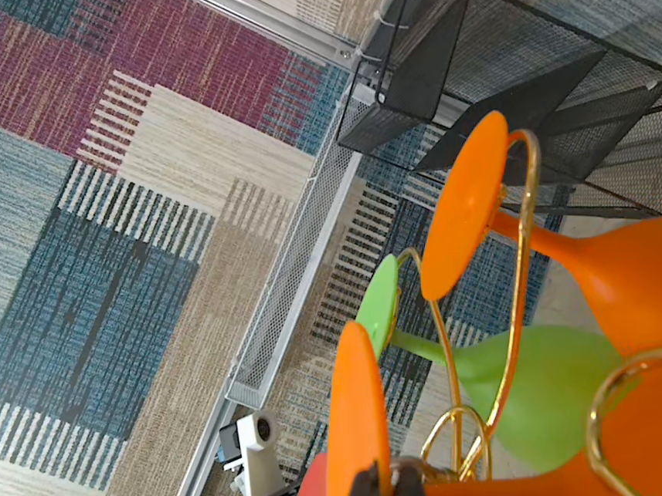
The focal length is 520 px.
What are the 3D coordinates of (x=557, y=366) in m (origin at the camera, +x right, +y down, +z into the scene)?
(0.117, 0.057, 0.264)

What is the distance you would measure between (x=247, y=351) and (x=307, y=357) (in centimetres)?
10.6

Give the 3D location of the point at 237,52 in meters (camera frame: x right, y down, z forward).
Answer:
(-0.142, -0.287, 0.808)

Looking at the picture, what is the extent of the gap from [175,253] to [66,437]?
279 millimetres

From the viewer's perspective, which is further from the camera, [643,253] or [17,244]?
[17,244]

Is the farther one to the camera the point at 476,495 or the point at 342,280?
the point at 342,280

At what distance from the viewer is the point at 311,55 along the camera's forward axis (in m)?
0.814

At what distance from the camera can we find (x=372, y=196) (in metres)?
0.839

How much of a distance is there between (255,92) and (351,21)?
0.630 feet

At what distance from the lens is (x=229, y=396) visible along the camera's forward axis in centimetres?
73.3

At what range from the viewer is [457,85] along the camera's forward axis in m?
0.777

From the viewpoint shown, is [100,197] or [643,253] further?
[100,197]

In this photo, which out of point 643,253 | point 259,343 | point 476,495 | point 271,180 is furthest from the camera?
point 271,180

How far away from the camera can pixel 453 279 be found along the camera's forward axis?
0.620 feet

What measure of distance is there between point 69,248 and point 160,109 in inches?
8.96

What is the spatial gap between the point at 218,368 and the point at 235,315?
0.250 ft

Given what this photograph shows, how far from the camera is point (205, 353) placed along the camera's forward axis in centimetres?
82.1

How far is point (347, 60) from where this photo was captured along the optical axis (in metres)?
0.790

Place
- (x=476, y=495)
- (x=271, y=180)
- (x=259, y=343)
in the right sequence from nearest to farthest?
(x=476, y=495)
(x=259, y=343)
(x=271, y=180)

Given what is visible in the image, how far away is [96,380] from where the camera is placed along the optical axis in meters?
0.805

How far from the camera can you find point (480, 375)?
0.270m

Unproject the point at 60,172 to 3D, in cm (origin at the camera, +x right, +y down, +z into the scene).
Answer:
(-38.3, -10.5, 78.8)

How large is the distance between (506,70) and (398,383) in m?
0.483
